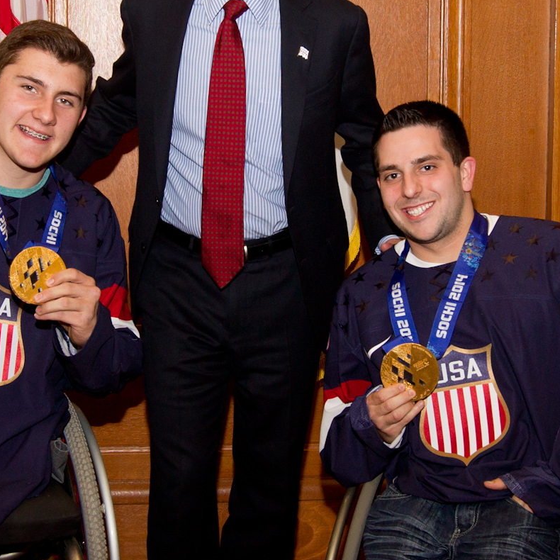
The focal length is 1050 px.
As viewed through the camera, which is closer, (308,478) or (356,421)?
(356,421)

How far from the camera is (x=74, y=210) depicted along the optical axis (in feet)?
7.70

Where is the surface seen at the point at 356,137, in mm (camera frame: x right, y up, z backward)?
(180, 344, -2542)

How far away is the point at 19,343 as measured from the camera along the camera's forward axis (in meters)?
2.21

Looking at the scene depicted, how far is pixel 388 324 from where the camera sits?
2.22m

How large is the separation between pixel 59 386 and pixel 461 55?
1858 millimetres

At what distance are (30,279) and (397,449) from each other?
831mm

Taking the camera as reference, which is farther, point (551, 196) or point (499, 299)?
point (551, 196)

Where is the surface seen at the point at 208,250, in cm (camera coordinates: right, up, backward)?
(-16, 7, -237)

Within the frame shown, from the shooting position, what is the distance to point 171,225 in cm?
244

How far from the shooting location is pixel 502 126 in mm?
3535

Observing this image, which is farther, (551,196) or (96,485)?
(551,196)

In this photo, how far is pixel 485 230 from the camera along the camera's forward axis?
2.23 metres

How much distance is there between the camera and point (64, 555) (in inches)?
82.3

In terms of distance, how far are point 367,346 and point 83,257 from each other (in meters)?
0.66

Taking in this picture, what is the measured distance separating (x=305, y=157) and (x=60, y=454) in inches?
33.9

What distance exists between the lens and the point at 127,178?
11.1ft

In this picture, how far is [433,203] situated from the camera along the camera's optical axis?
2181mm

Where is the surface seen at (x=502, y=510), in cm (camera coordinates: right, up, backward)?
(42, -44, -209)

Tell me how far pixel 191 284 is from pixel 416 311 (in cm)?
52

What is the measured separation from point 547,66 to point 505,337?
1673 millimetres
